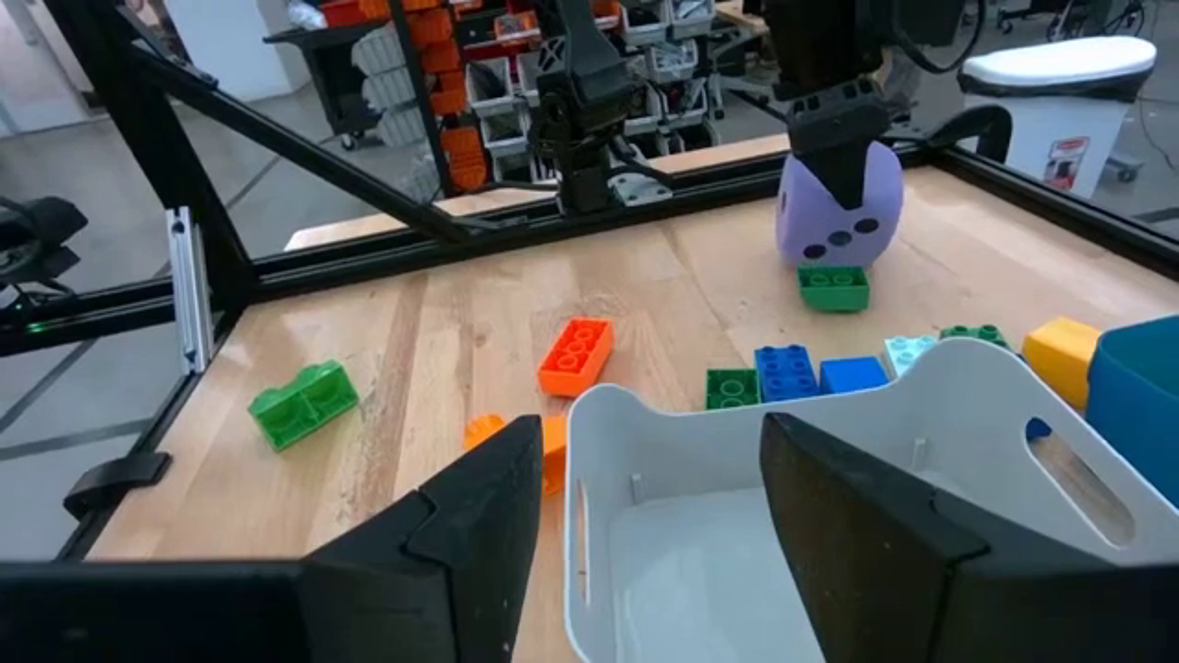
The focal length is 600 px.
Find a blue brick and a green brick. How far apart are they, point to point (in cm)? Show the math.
Blue brick: pixel (783, 361), depth ≈ 35.1 cm
Green brick: pixel (291, 407), depth ≈ 39.8 cm
Difference across the image ≈ 31.6 cm
Depth difference = 39.8 - 35.1 = 4.7 cm
Straight-line distance = √(difference across the image² + depth difference²) = √(31.6² + 4.7²) = 31.9 cm
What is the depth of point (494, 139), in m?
2.263
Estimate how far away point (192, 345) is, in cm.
50.2
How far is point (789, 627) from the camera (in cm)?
25.1
